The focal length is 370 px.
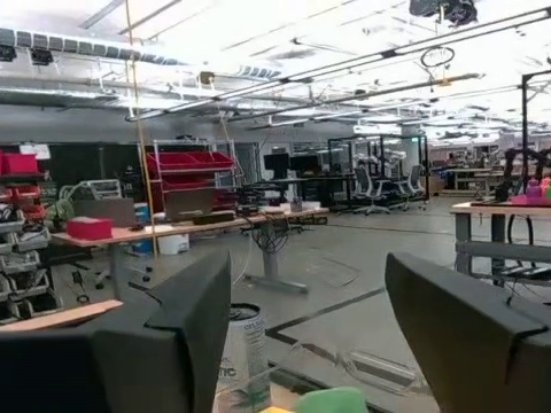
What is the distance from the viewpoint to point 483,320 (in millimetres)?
65

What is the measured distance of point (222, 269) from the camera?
8.9 cm

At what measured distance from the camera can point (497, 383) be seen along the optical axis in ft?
0.205

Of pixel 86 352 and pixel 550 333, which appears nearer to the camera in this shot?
pixel 86 352

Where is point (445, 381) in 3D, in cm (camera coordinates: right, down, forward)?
(3.6, 3.7, 7.8)

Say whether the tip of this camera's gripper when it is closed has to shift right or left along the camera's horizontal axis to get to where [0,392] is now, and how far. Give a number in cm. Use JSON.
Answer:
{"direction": "left", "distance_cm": 3.4}

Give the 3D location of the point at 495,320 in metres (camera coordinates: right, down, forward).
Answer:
(0.037, 0.019, 0.063)

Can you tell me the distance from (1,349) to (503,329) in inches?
2.69

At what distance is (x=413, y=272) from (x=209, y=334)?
0.050 metres

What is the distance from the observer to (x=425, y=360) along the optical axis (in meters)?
0.085

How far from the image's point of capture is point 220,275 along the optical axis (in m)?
0.087

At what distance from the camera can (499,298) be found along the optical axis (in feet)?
0.229

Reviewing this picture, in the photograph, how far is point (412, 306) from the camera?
9.0 cm

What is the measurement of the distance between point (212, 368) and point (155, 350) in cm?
3.5

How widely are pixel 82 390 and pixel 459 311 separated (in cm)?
6.5

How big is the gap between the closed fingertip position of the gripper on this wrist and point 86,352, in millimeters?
77

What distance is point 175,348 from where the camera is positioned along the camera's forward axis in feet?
0.198

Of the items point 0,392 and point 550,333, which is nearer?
point 0,392

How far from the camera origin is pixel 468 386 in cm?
7.0

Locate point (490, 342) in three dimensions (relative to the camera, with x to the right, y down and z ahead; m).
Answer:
(0.037, 0.023, 0.064)

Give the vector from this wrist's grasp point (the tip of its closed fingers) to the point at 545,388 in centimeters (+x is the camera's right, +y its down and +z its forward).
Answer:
(3.0, 0.7, -5.6)
